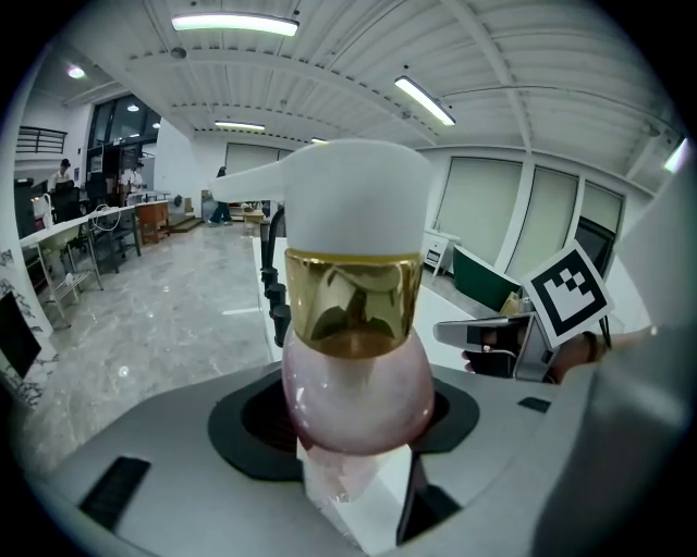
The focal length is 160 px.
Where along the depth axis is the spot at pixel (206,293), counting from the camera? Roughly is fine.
1.26 meters
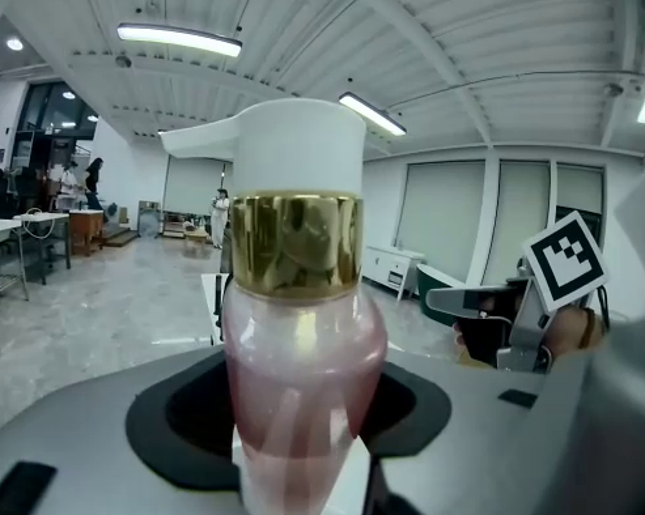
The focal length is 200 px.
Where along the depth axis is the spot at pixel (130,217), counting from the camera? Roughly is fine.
3.74 meters
